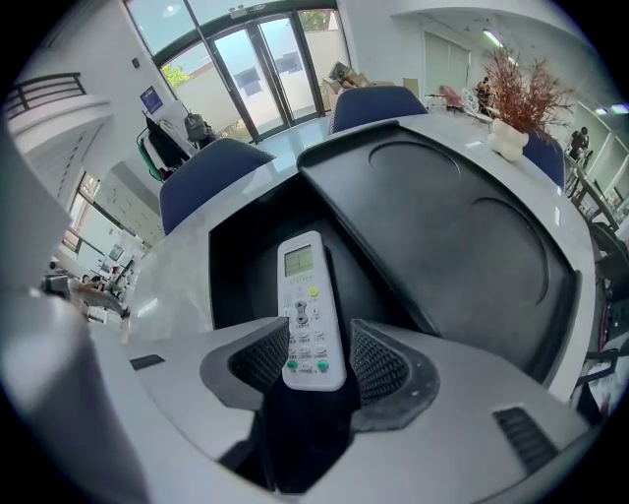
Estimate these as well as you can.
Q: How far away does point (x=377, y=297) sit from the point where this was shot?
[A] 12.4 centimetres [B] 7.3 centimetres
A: A
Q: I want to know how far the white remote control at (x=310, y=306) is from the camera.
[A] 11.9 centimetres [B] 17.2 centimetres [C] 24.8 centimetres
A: A
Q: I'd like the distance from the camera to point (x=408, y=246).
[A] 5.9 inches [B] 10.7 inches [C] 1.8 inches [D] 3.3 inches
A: D
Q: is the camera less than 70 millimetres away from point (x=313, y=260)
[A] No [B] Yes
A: A
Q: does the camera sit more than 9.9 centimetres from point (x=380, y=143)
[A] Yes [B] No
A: A
